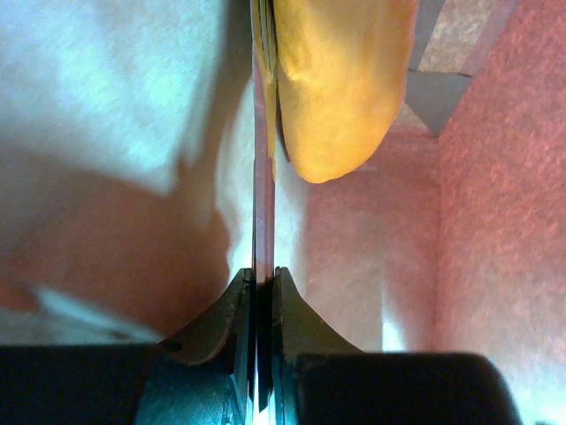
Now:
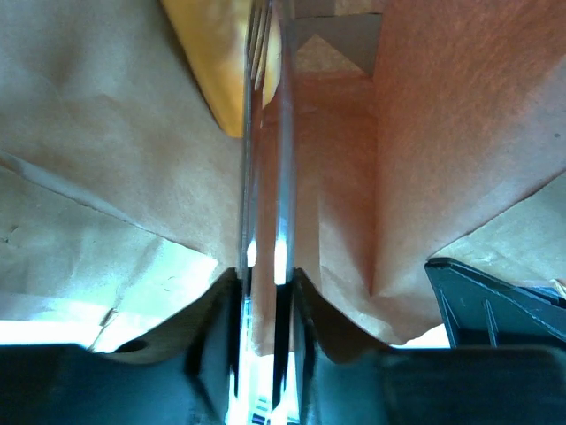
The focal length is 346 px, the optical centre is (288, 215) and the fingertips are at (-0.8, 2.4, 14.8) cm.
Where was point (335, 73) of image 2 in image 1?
[398, 127]
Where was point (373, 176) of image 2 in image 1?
[435, 258]
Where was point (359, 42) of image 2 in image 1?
[435, 102]
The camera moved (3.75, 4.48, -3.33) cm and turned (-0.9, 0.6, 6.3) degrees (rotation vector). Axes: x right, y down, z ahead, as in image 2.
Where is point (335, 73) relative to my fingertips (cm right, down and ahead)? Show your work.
Match in image 1: (398, 127)
Lens distortion: small
With the camera's turn undone = (398, 127) rotated by (0.9, -0.6, -6.3) degrees = (384, 110)
Parallax in x = 384 - 335 = 49 px
Pixels from centre = 384 - 288 = 96 px
Depth = (focal length × move right - pixels from centre × move ahead) / parallax = (346 × 3.75 - 96 × (-3.33)) / 49 = (1297.5 - (-319.68)) / 49 = 1617.18 / 49 = 33.0 cm
Right of the camera = (x - centre x) × depth / focal length = (335 - 288) × 33.0 / 346 = 4.5 cm
Down from the camera = (y - centre y) × depth / focal length = (73 - 215) × 33.0 / 346 = -13.5 cm
Offset = (right, down, depth) - fingertips = (4.5, -13.5, 33.0) - (-0.8, 2.4, 14.8) = (5.3, -15.9, 18.2) cm
Would the fingertips close on that exact spot? no
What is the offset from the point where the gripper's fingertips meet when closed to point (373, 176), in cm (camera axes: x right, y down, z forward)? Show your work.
Match in image 1: (435, 258)
Lens distortion: small
With the camera's turn undone = (435, 258) rotated by (0.9, -0.6, -6.3) degrees = (434, 236)
Parallax in x = 434 - 373 = 61 px
Pixels from centre = 434 - 288 = 146 px
Depth = (focal length × move right - pixels from centre × move ahead) / parallax = (346 × 3.75 - 146 × (-3.33)) / 61 = (1297.5 - (-486.18)) / 61 = 1783.68 / 61 = 29.2 cm
Right of the camera = (x - centre x) × depth / focal length = (373 - 288) × 29.2 / 346 = 7.2 cm
Down from the camera = (y - centre y) × depth / focal length = (176 - 215) × 29.2 / 346 = -3.3 cm
Offset = (right, down, depth) - fingertips = (7.2, -3.3, 29.2) - (-0.8, 2.4, 14.8) = (8.0, -5.7, 14.4) cm
Would the fingertips close on that exact spot? no
